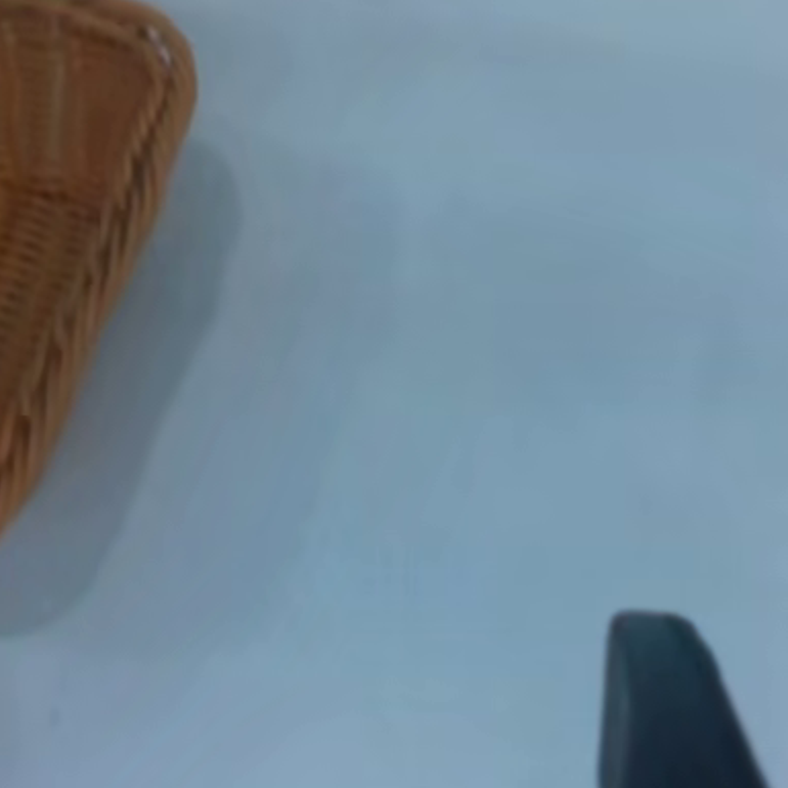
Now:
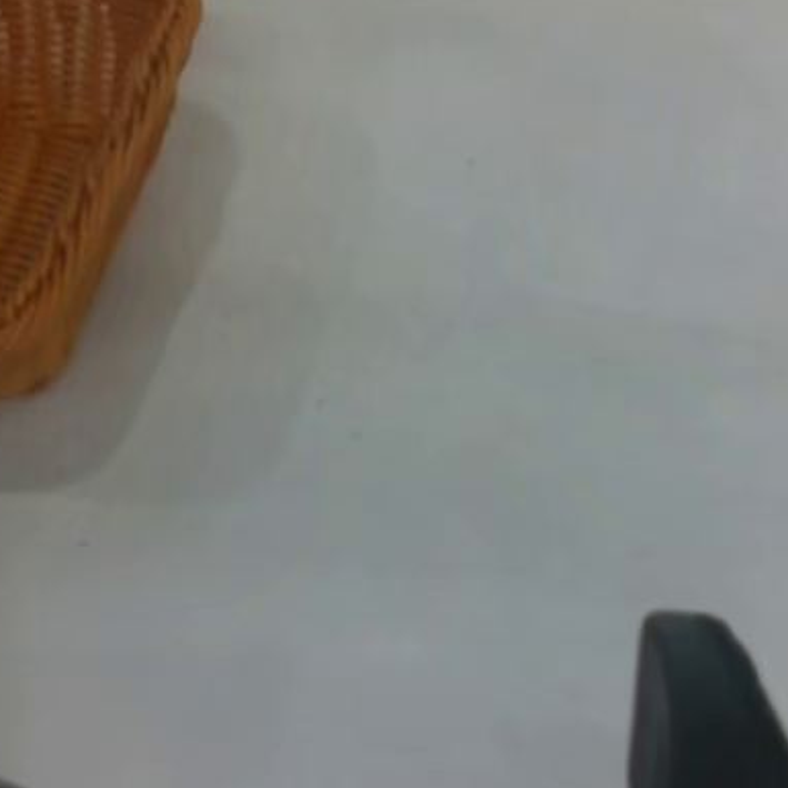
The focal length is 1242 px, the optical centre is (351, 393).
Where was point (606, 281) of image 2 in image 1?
[653, 400]
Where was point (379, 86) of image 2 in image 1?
[402, 132]
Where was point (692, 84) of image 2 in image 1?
[766, 146]
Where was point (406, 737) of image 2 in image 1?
out of view
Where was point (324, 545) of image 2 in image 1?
[322, 721]
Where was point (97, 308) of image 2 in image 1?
[71, 409]
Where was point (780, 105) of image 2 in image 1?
out of view
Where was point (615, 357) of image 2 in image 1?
[658, 498]
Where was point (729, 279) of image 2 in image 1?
out of view
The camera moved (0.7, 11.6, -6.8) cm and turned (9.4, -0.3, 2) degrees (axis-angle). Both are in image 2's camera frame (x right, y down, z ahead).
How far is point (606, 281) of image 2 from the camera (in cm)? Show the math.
Same point in image 1: (653, 400)
Lens distortion: small
Without the rotation = (653, 400) rotated by (-9.4, 0.3, -2) degrees = (668, 595)
Parallax in y = 595 - 281 = 314 px
Pixels from centre = 595 - 393 = 202 px
Depth = (focal length × move down - pixels from centre × move ahead) / parallax = (1242 × 11.6 - 202 × (-6.8)) / 314 = (14407.2 - (-1373.6)) / 314 = 15780.8 / 314 = 50.3 cm
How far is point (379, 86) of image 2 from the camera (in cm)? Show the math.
Same point in image 1: (402, 132)
Lens distortion: small
Without the rotation = (402, 132) rotated by (-9.4, 0.3, -2) degrees = (402, 338)
Parallax in y = 338 - 86 = 252 px
Pixels from centre = 338 - 393 = -55 px
Depth = (focal length × move down - pixels from centre × move ahead) / parallax = (1242 × 11.6 - (-55) × (-6.8)) / 252 = (14407.2 - 374) / 252 = 14033.2 / 252 = 55.7 cm
